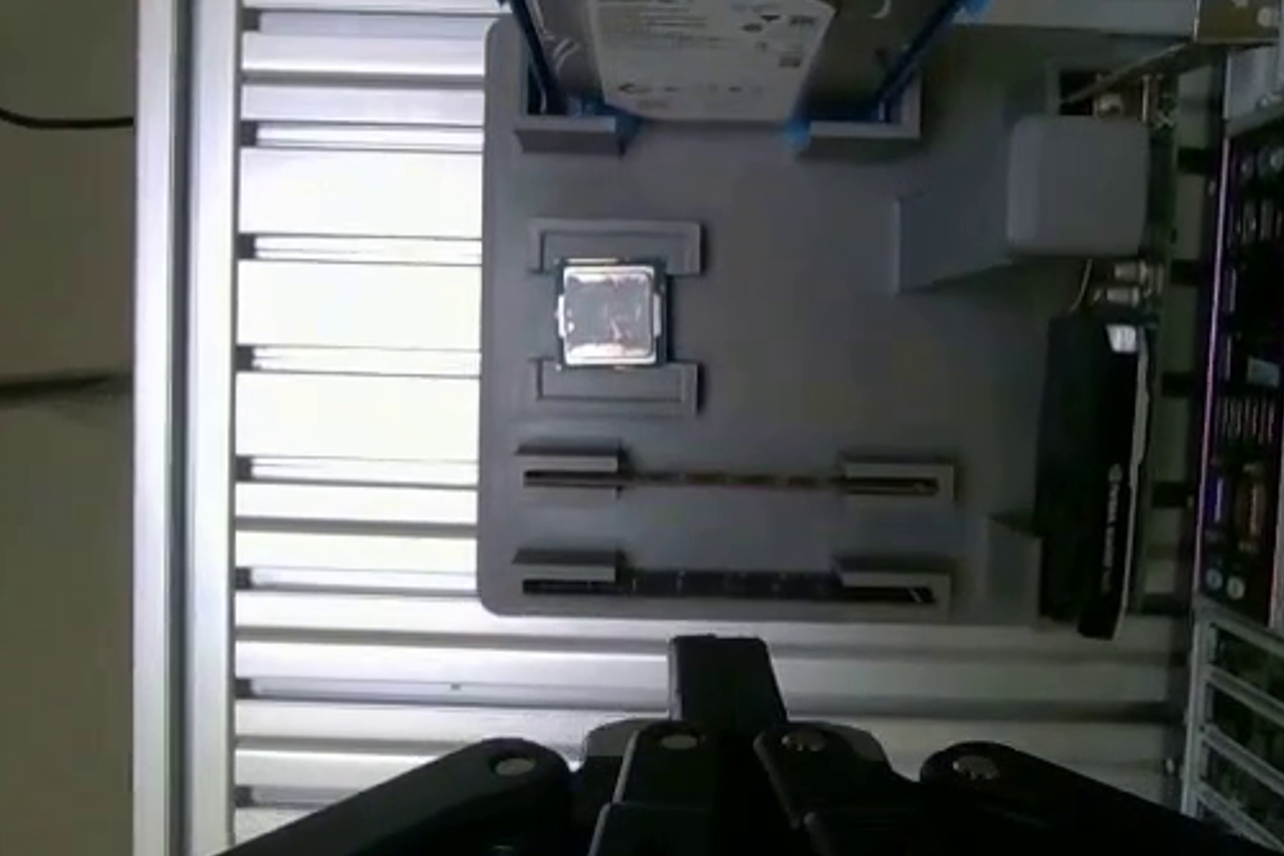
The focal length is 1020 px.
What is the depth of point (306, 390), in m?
0.357
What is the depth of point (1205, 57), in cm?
24.4
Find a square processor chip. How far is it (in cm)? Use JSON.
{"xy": [608, 311], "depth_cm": 33.5}
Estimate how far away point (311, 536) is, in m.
0.359
